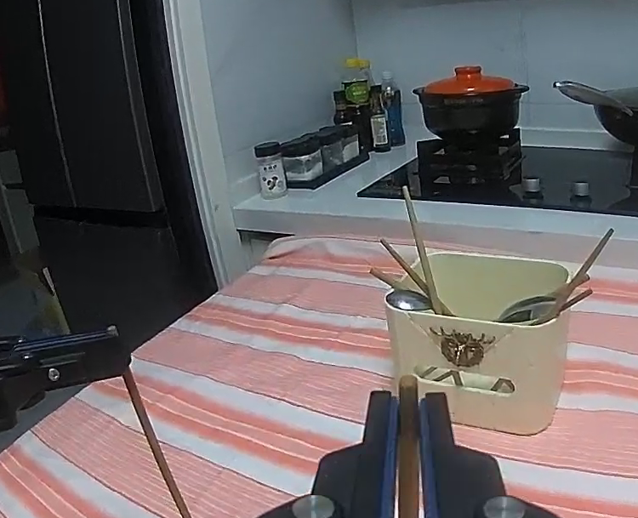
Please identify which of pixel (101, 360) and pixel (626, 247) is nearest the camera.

pixel (101, 360)

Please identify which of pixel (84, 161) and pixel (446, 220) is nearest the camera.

pixel (446, 220)

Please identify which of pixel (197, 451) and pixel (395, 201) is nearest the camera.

pixel (197, 451)

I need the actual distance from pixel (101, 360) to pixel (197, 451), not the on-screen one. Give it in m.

0.334

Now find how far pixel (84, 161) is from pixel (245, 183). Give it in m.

0.517

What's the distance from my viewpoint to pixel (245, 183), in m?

1.107

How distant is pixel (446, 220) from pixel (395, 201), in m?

0.151

